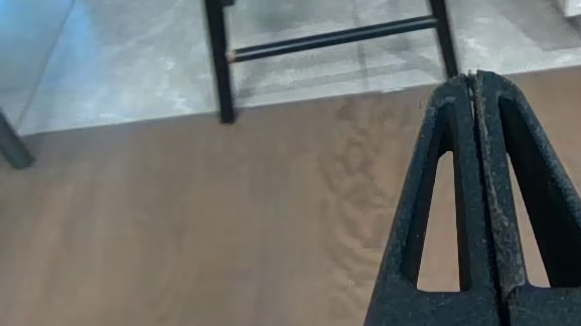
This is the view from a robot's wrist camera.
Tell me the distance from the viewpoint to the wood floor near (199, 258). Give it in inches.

37.9 inches.

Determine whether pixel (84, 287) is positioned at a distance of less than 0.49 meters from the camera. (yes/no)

No.

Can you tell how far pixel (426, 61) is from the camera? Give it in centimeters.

116.3 centimeters.

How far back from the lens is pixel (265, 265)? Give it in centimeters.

93.1 centimeters.

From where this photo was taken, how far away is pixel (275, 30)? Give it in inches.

51.7 inches.

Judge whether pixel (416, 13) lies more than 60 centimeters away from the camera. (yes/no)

Yes.

